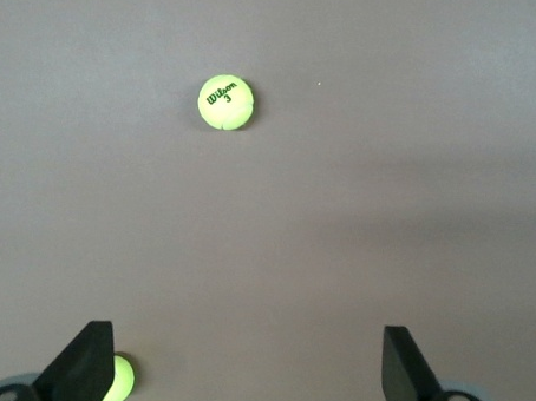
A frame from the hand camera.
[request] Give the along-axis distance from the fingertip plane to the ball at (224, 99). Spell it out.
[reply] Sixteen inches
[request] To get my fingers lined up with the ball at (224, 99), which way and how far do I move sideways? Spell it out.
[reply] Two inches left
